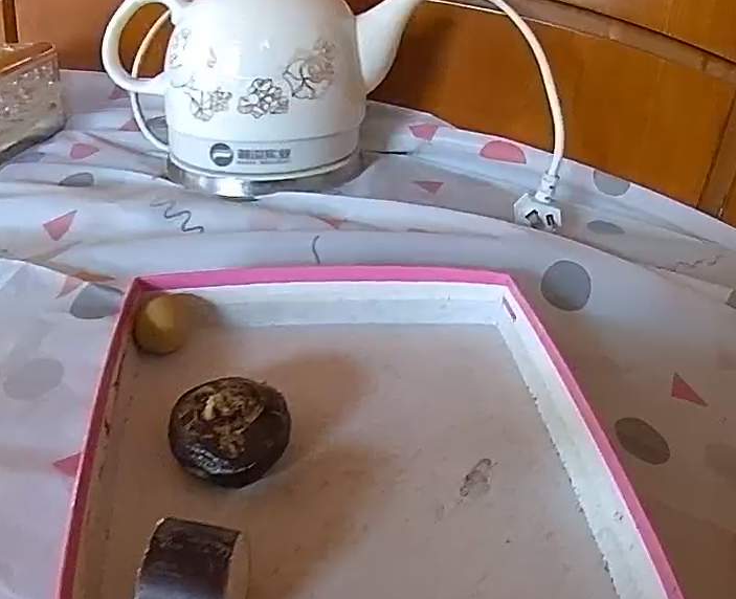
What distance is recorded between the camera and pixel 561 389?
26.3 cm

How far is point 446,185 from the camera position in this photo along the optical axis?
1.654 ft

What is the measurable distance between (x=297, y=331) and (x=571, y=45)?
35.0 centimetres

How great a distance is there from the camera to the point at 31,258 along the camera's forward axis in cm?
36.8

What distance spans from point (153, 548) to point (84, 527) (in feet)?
0.118

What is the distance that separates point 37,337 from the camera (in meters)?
0.306

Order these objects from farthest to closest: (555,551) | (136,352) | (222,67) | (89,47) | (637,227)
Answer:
(89,47), (637,227), (222,67), (136,352), (555,551)

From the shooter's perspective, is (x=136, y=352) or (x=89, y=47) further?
(x=89, y=47)

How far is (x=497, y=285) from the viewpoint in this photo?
32.2 centimetres

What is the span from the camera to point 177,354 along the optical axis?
0.956ft

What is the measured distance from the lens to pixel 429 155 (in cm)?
54.0

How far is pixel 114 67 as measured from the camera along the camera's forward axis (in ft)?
1.515

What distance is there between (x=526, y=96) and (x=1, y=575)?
0.504 metres

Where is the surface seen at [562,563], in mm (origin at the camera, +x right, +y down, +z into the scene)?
(72, 93, 213)

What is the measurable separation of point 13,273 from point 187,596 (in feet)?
0.875

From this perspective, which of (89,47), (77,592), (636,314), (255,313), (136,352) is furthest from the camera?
(89,47)

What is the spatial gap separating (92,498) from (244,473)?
5.5cm

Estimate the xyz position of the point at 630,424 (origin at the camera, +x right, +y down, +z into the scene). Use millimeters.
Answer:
(127, 54, 290)

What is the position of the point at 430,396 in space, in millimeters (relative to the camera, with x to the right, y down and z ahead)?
(28, 43, 282)

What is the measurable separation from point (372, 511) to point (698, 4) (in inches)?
18.16

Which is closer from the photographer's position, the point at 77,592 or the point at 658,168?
the point at 77,592

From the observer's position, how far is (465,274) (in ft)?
1.068

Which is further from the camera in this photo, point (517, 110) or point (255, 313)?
point (517, 110)
